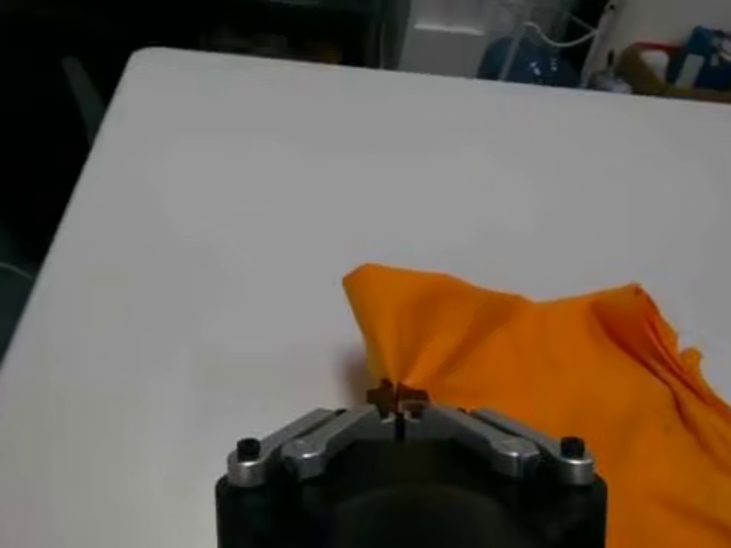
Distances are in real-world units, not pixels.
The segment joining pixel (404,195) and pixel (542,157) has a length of 0.183 m.
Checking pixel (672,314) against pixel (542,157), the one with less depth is pixel (672,314).
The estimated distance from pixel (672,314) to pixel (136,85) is 0.539 m.
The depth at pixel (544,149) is 0.531 m.
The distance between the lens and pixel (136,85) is 0.493 m.
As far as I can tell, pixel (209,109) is 0.484 m from the camera.
